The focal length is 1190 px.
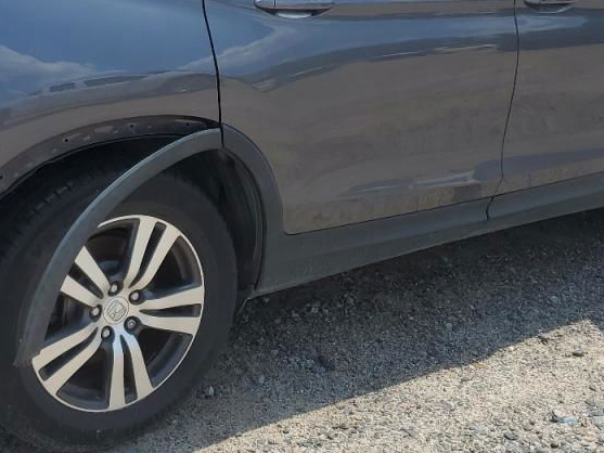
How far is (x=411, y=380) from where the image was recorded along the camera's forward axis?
3.87 m

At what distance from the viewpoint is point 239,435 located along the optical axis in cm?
347

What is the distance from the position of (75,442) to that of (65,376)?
0.21 m

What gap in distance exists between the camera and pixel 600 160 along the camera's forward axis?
173 inches

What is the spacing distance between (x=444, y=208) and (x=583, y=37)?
780 millimetres

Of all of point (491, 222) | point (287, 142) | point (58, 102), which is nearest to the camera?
point (58, 102)

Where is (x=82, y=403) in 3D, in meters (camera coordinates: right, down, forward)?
(-0.59, 0.47, 3.20)

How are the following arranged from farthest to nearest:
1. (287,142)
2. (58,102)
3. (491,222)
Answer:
(491,222)
(287,142)
(58,102)

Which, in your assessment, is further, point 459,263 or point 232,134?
point 459,263

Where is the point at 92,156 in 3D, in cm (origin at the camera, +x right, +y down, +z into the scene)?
(-54, -18, 302)

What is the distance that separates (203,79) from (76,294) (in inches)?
25.3

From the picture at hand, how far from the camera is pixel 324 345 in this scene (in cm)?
407

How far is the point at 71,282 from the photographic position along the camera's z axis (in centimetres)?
302

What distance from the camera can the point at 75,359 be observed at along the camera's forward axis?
122 inches

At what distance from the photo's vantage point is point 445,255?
193 inches

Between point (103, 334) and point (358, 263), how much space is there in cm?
95

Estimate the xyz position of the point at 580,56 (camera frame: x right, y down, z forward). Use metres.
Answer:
(0.94, -0.58, 4.10)

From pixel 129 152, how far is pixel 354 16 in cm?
79

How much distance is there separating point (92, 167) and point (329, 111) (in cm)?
74

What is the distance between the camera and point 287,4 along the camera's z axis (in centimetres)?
323

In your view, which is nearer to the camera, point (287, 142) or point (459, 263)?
point (287, 142)

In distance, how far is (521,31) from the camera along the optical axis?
3.86 meters

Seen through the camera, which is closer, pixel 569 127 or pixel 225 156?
pixel 225 156
